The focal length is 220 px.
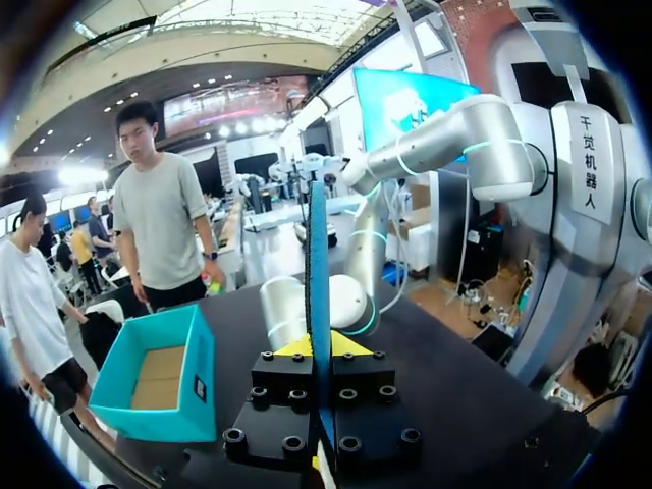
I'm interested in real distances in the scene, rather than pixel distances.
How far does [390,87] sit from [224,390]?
1.62 meters

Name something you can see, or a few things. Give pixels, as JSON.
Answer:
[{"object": "insole", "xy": [318, 264]}]

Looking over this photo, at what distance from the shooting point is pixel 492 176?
24.1 cm

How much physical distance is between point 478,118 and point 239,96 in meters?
6.67

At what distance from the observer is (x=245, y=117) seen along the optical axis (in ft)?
16.47

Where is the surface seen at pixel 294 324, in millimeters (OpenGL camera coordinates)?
(-51, -131, -359)

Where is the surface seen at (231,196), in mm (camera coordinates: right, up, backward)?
(-2114, 1227, -4514)

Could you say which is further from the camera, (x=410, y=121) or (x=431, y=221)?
(x=431, y=221)

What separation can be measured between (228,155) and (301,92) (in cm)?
283.4

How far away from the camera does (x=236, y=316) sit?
70.5 centimetres

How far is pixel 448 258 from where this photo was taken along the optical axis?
1.84m

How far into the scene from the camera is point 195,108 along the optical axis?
434.4 cm

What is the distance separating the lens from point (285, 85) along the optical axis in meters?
4.90

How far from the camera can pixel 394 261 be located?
7.186 feet

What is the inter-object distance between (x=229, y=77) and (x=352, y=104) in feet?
12.44

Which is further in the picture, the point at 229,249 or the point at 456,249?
the point at 229,249

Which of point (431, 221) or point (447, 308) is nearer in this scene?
point (447, 308)

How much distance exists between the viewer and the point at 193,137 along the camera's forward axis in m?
4.71
